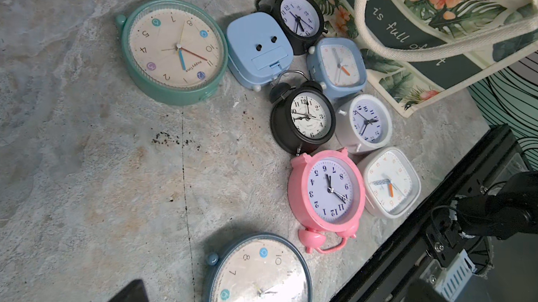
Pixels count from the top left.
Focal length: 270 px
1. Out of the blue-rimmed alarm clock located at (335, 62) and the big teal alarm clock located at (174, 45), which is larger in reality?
The big teal alarm clock
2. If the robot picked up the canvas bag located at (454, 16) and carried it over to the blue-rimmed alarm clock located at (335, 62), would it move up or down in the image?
Down
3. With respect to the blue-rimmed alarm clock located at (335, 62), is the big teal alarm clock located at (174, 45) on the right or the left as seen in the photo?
Left
